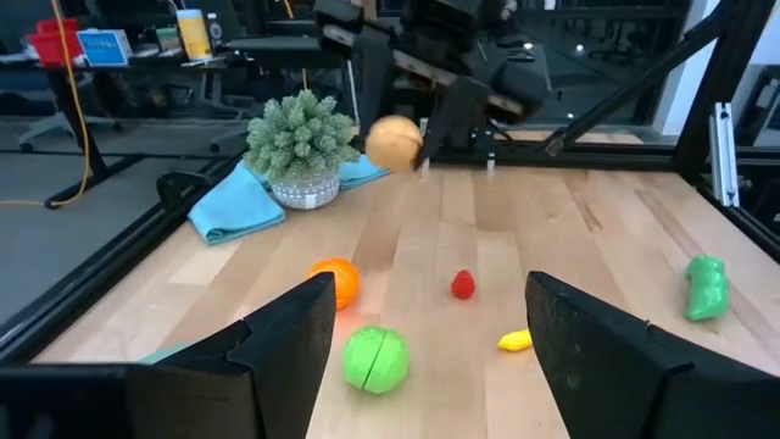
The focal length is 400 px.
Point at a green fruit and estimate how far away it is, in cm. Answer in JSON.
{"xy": [378, 349], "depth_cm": 28.8}
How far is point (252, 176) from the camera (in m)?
0.593
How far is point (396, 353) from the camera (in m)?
0.290
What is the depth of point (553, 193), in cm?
57.2
